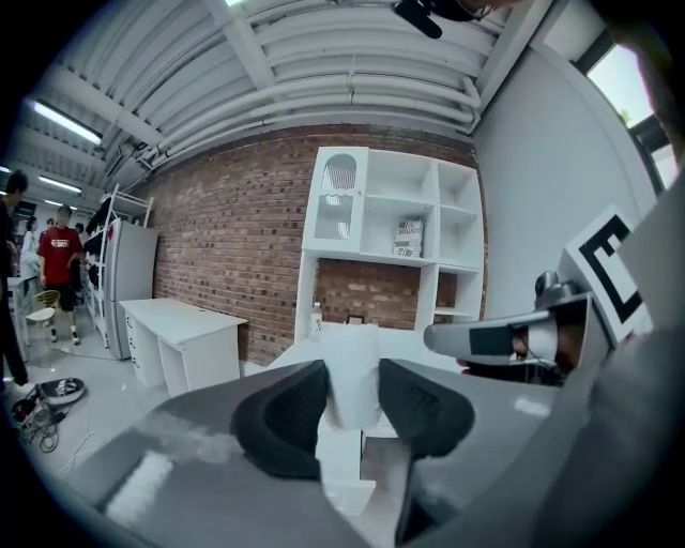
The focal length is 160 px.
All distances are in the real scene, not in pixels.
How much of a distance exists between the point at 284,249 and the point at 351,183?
0.655 m

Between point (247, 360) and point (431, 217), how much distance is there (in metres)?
1.644

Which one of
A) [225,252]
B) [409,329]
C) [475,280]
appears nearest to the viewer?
[475,280]

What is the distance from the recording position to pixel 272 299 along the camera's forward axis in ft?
3.661

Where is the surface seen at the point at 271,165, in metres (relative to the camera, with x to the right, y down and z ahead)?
(-0.624, -0.953, 1.161)

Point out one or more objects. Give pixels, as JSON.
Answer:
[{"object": "window", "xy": [632, 80]}]

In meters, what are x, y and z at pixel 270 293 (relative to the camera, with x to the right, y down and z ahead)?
(-0.540, 0.133, 1.119)

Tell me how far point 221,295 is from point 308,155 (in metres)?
1.376

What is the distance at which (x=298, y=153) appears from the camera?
1.144 m

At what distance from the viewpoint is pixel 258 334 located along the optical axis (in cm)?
111.7

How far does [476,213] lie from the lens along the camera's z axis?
725 millimetres

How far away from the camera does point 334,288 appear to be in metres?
1.073

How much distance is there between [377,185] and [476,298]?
0.911 metres

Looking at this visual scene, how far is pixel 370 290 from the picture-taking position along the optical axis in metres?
1.052

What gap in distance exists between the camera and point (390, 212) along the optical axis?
0.918m

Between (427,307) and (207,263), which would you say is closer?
(427,307)

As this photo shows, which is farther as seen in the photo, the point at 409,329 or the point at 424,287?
the point at 409,329

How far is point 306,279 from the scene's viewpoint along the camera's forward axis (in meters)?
0.866
